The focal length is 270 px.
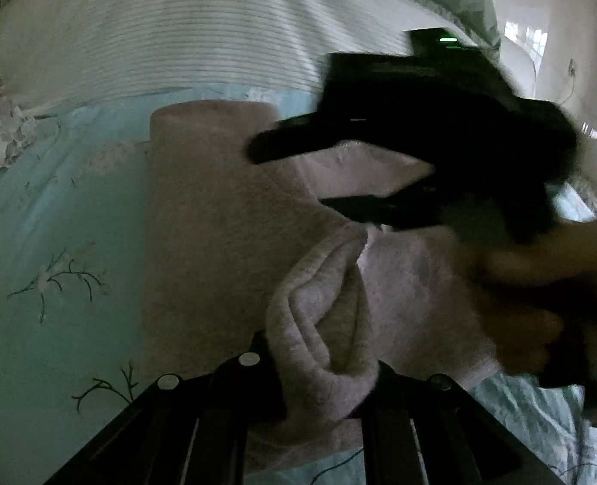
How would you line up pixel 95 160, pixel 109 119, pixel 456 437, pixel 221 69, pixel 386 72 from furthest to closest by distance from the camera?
pixel 221 69 → pixel 109 119 → pixel 95 160 → pixel 386 72 → pixel 456 437

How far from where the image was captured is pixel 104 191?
202 millimetres

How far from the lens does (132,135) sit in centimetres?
27.5

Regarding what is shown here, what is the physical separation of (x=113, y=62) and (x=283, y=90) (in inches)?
13.47

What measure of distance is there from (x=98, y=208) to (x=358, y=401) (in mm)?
237

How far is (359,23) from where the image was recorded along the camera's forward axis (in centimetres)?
36.6

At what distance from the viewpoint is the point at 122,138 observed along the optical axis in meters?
0.27

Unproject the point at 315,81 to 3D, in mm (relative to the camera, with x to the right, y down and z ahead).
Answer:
(29, -295, 426)

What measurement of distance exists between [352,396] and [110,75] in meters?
0.59

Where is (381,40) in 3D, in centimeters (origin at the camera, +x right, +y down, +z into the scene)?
(15.8, -39.1, 39.1)

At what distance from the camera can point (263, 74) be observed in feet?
1.31

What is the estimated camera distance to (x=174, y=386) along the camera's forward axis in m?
0.07

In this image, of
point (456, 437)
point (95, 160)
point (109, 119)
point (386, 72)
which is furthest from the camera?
point (109, 119)

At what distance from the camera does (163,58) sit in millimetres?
347

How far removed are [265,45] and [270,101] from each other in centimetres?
12.2

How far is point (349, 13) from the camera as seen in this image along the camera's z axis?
35.1 cm

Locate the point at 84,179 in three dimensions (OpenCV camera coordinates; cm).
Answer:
(-23.1, -6.7, 21.5)

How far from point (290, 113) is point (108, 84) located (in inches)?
14.80

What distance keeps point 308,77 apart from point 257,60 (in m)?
0.10

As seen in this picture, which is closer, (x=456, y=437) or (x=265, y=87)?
(x=456, y=437)

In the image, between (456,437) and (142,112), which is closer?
(456,437)

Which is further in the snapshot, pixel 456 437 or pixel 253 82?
pixel 253 82

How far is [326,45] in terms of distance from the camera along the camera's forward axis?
1.257ft
